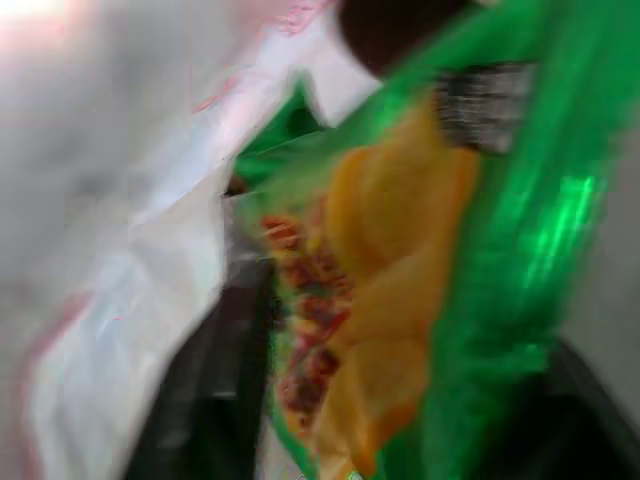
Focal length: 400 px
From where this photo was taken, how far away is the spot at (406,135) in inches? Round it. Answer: 3 inches
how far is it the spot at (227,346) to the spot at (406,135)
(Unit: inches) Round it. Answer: 2 inches
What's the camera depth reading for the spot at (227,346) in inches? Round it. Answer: 3 inches
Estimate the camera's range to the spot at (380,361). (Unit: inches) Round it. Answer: 3 inches
